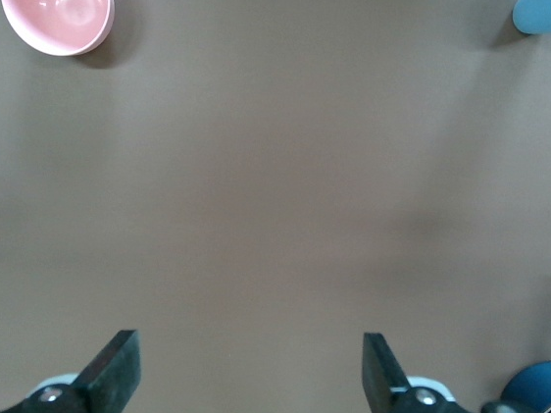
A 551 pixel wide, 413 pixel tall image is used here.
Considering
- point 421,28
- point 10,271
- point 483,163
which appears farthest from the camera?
point 10,271

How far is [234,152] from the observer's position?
0.558 metres

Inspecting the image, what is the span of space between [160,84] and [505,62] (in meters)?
0.491

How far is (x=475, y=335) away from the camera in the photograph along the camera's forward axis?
610mm

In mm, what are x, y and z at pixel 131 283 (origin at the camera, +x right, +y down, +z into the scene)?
(-228, 121, 603)

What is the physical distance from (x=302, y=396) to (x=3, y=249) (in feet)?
1.768

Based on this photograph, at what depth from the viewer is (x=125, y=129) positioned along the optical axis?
0.556 m

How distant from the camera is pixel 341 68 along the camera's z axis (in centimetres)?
53.2

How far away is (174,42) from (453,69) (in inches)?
15.60

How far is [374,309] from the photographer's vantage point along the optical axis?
604 mm

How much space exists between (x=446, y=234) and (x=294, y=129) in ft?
0.929

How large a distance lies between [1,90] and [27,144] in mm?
83

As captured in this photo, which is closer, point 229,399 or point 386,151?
point 386,151

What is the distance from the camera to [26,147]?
22.24 inches

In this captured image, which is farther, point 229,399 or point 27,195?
point 229,399

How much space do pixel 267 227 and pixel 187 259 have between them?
0.135m

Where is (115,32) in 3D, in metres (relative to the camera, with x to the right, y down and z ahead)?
(-0.225, -0.244, 0.530)

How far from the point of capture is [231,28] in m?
0.525

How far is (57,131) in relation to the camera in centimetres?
55.9

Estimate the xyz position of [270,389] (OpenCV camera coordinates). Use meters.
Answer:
(-0.009, 0.308, 0.637)

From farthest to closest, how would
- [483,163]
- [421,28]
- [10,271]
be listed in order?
[10,271] → [483,163] → [421,28]

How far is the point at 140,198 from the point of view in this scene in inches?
22.65

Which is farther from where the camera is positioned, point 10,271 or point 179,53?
point 10,271
